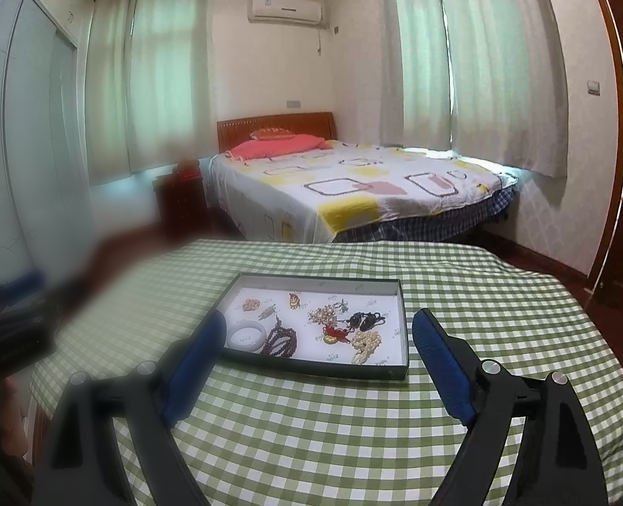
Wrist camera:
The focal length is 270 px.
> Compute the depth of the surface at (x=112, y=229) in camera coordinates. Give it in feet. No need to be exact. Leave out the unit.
7
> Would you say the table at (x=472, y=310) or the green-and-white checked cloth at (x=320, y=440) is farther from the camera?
table
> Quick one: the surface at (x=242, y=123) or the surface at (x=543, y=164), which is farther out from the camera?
surface at (x=242, y=123)
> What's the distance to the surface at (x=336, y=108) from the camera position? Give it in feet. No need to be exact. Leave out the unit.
9
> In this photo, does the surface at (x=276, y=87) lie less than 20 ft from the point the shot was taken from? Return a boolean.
True
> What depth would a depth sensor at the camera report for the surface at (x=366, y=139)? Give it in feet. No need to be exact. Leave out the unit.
8
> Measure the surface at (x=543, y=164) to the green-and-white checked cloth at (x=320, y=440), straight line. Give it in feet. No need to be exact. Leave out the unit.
6
